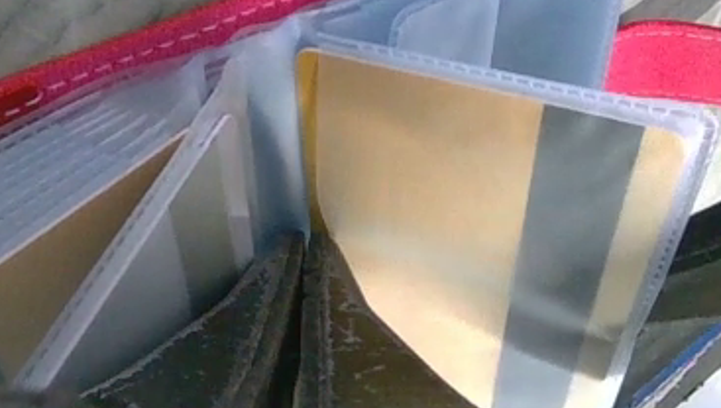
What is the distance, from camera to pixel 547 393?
0.138 meters

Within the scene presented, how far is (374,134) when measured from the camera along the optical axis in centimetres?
12.1

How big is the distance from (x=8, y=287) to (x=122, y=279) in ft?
0.040

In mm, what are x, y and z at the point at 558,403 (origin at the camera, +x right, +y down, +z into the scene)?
(32, 32, 138)

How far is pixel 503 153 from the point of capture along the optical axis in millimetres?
113

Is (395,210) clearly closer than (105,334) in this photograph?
No

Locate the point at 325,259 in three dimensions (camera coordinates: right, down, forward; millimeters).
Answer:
(-5, 8, 128)

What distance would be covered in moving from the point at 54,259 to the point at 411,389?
0.140 feet

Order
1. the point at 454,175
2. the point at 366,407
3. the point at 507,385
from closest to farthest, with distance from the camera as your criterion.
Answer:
the point at 366,407
the point at 454,175
the point at 507,385

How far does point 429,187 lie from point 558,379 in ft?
0.127

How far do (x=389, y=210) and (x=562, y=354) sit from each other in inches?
1.35

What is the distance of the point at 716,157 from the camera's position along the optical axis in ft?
0.839

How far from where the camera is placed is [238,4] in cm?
11.1

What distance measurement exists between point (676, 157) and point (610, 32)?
1.79 inches

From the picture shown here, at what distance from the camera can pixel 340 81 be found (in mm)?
118

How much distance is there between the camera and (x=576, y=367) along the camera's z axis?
132mm

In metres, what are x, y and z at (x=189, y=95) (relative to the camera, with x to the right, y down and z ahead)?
(-0.022, -0.014, 0.107)

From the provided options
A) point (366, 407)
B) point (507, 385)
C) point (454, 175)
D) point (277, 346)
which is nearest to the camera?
point (366, 407)

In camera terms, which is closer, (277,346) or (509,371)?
(277,346)

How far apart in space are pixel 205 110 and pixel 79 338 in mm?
31

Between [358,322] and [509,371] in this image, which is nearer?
[358,322]

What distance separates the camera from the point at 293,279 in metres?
0.122

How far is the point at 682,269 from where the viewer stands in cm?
12.5
